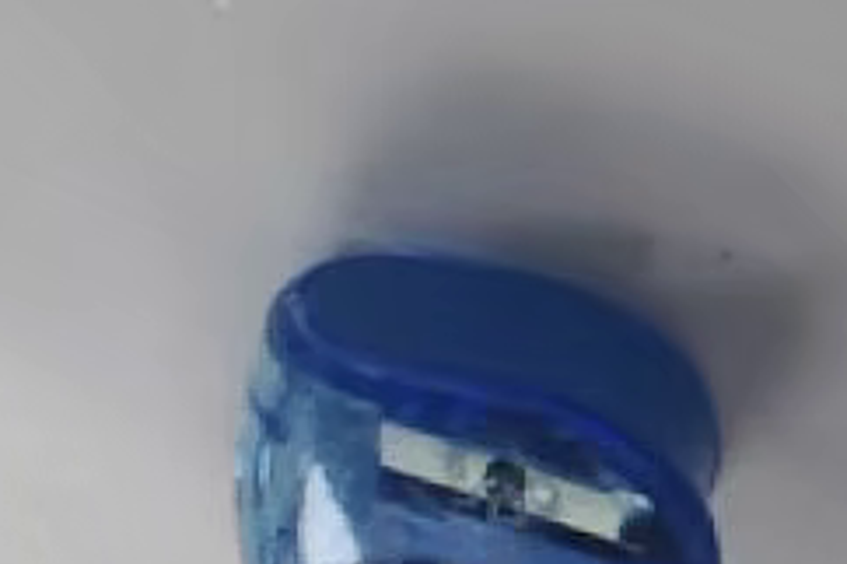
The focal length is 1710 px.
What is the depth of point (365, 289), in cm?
13.7
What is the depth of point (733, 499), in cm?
15.4
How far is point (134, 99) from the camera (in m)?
0.141
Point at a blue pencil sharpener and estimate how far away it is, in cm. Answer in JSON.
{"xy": [481, 450], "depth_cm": 13.4}
